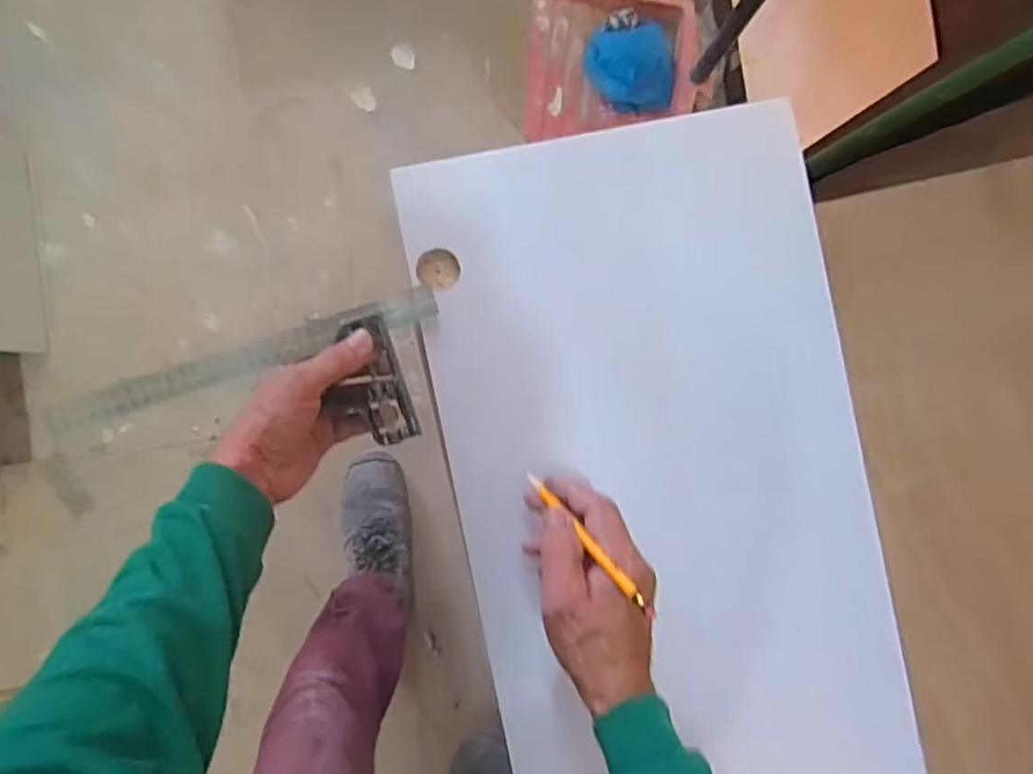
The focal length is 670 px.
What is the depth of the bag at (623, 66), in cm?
112.8
